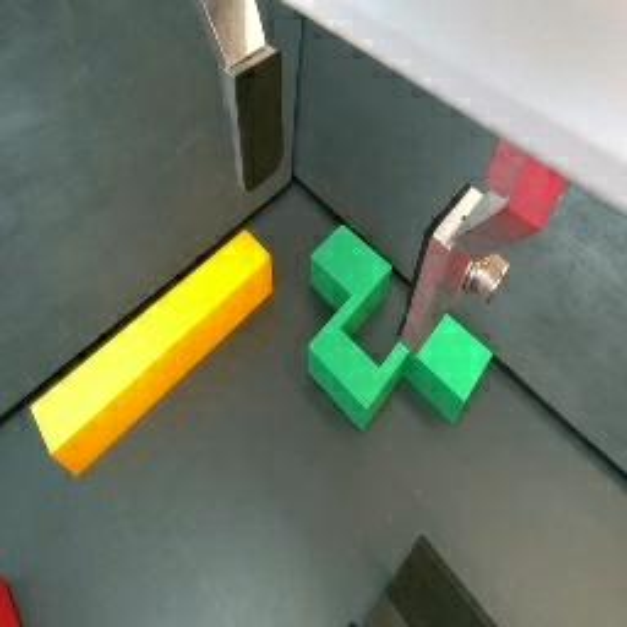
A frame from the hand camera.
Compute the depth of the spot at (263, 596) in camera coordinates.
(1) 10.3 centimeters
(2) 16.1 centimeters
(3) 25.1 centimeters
3

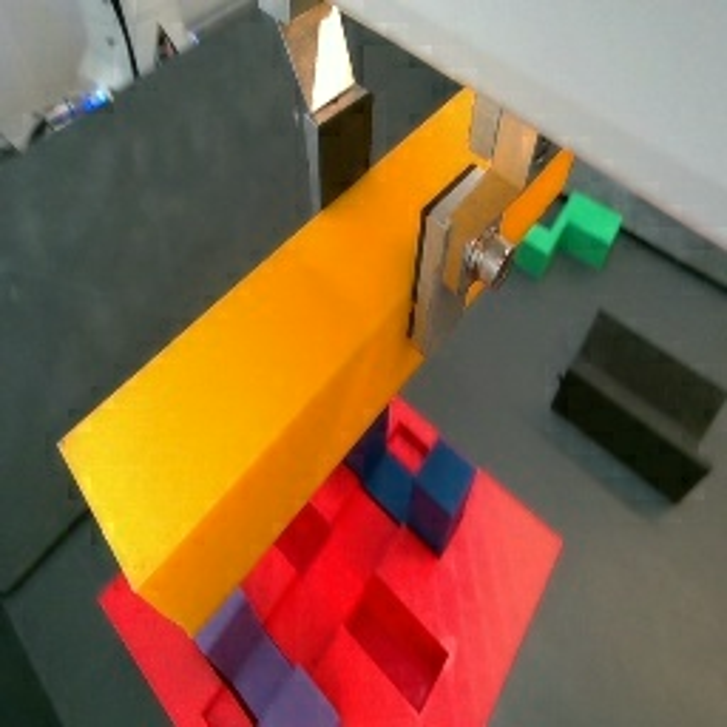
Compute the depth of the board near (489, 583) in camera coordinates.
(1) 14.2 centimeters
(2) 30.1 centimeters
2

